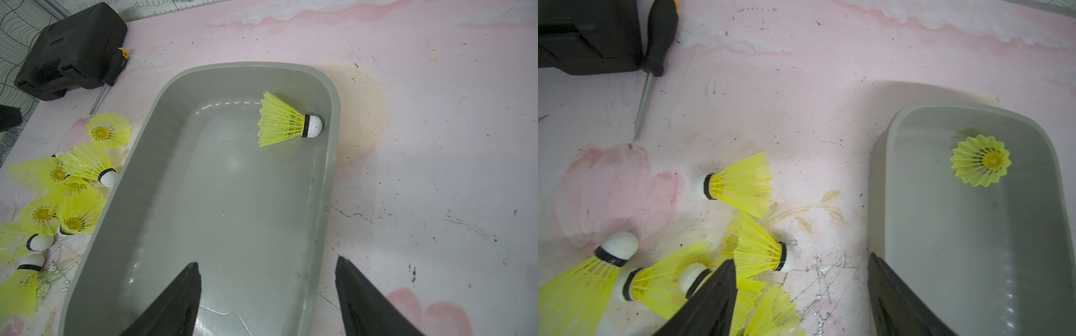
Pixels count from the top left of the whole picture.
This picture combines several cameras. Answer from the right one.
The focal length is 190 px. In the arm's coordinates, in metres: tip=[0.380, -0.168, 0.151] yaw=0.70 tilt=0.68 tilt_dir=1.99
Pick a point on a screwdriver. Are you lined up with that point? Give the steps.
Screwdriver: pixel (654, 44)
Going straight down, the gripper lands at: (778, 230)
Gap right in the picture ≈ -0.140 m
Gap up in the picture ≈ 0.187 m
Picture right, in the arm's axes = (cos(yaw), sin(yaw)) = (cos(0.70), sin(0.70)) = (0.765, 0.644)
Picture up, in the arm's axes = (-sin(yaw), cos(yaw)) = (-0.644, 0.765)
Move = gap right · picture right + gap up · picture up = -0.140 · (0.765, 0.644) + 0.187 · (-0.644, 0.765) = (-0.228, 0.053) m
Target = tip + move = (0.380, -0.168) + (-0.228, 0.053) = (0.152, -0.115) m
Distance to move = √((-0.228)² + 0.053²) = 0.234 m
Lined up (within 0.02 m)? 0.234 ≥ 0.02, so no
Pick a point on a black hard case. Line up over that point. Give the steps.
Black hard case: pixel (587, 34)
Going straight down, the gripper lands at: (778, 230)
Gap right in the picture ≈ -0.169 m
Gap up in the picture ≈ 0.161 m
Picture right, in the arm's axes = (cos(yaw), sin(yaw)) = (cos(0.70), sin(0.70)) = (0.765, 0.644)
Picture up, in the arm's axes = (-sin(yaw), cos(yaw)) = (-0.644, 0.765)
Move = gap right · picture right + gap up · picture up = -0.169 · (0.765, 0.644) + 0.161 · (-0.644, 0.765) = (-0.233, 0.014) m
Target = tip + move = (0.380, -0.168) + (-0.233, 0.014) = (0.147, -0.154) m
Distance to move = √((-0.233)² + 0.014²) = 0.233 m
Already lined up (within 0.02 m)? 0.233 ≥ 0.02, so no
